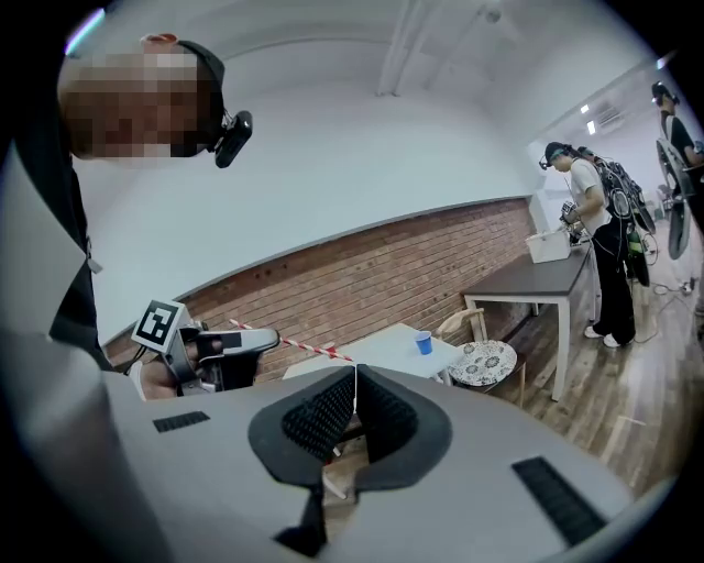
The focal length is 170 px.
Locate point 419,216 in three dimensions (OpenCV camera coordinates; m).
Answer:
(0.523, -0.550, 1.247)

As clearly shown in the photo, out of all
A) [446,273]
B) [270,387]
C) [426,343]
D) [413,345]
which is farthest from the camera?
[446,273]

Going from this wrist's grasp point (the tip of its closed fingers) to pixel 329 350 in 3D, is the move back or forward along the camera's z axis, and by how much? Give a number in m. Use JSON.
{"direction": "forward", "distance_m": 0.821}

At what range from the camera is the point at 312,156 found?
0.975 m

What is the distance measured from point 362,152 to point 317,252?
83.2 centimetres

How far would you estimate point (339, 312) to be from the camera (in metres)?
1.099

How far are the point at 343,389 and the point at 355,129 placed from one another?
5.339ft

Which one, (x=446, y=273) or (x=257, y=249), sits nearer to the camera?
(x=257, y=249)

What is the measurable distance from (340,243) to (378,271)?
333 mm

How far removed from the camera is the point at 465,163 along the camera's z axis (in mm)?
1236

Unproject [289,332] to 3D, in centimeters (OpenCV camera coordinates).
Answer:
(-43.7, 32.9, 103.7)

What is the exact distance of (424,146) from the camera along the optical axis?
115.7 centimetres

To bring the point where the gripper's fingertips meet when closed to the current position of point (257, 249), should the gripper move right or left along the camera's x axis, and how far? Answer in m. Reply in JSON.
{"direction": "left", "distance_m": 0.575}

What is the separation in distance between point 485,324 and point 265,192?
6.930 ft

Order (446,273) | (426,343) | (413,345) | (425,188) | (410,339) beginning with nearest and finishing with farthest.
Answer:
1. (426,343)
2. (413,345)
3. (410,339)
4. (425,188)
5. (446,273)

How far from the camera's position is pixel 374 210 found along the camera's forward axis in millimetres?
1035

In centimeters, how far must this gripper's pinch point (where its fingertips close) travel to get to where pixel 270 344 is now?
14.7

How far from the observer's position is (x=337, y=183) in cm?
100.0

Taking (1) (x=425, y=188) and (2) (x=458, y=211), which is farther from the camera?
(2) (x=458, y=211)

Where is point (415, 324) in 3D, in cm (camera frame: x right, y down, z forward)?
(45.0, 31.4, 118.7)

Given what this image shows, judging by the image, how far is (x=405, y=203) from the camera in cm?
107.8

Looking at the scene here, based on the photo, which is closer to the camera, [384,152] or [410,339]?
[410,339]

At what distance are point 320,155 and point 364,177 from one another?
354mm

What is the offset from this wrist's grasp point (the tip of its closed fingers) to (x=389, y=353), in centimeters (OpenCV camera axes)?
(18.0, 30.1, 68.1)

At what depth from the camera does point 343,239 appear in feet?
3.716

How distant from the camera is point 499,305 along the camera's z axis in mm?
1371

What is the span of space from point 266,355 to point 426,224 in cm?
155.1
